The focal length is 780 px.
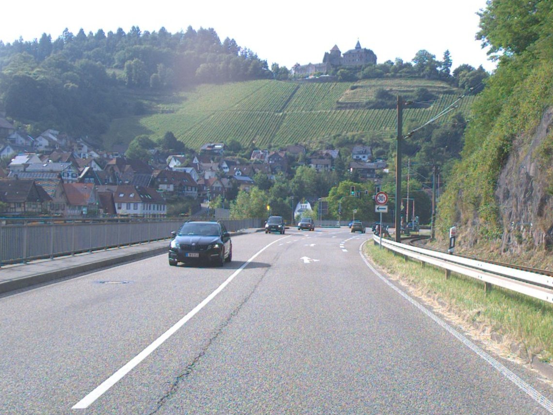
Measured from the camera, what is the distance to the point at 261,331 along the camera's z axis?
11073 mm

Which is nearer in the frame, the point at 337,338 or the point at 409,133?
the point at 337,338

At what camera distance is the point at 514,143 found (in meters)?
41.4

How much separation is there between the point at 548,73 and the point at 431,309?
29.6 m

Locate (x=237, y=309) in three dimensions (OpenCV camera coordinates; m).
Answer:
(-0.68, 1.71, 13.72)

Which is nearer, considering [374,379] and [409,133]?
[374,379]

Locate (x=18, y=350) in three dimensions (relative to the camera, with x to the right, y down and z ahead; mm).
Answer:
(-3062, 1624, 9524)

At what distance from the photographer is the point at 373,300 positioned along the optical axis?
50.4 ft

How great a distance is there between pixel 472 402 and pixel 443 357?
7.29ft

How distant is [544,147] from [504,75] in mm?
23049

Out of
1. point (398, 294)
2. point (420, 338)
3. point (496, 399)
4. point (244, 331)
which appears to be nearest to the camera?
point (496, 399)

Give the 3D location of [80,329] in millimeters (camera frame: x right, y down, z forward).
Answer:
(-2768, 1648, 11266)

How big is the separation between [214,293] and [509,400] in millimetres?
10627

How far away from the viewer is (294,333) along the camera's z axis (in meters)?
10.7

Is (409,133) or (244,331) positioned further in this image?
(409,133)

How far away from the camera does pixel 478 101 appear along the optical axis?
2371 inches

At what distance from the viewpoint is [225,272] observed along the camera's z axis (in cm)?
2360

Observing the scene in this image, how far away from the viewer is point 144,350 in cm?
939

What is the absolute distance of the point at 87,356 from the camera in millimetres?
9080

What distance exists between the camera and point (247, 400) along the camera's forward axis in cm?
670

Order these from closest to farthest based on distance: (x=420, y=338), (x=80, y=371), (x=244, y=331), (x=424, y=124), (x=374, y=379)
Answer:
(x=374, y=379) → (x=80, y=371) → (x=420, y=338) → (x=244, y=331) → (x=424, y=124)

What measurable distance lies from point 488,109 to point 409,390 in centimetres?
5662

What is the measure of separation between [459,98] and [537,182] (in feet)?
19.0
